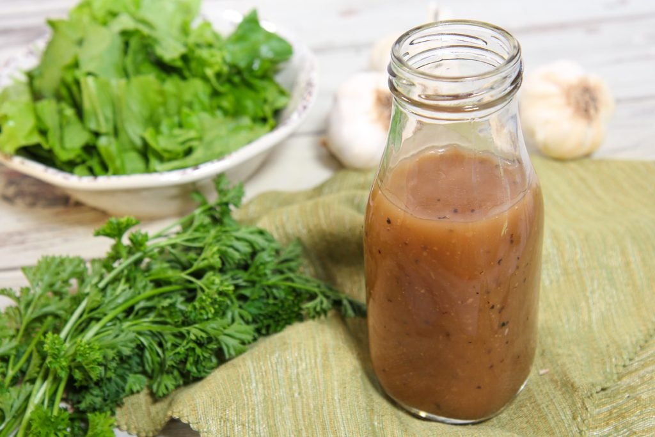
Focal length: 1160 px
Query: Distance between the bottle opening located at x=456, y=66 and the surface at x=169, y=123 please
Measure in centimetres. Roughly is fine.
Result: 21
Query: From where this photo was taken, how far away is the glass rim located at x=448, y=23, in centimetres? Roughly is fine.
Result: 38
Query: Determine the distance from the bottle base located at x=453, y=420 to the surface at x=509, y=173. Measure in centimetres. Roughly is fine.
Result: 10
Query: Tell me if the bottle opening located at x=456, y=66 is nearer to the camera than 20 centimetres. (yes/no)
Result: No
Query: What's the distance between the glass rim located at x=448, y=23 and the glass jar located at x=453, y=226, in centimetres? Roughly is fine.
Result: 7
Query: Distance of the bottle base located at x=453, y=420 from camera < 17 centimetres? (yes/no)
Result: No
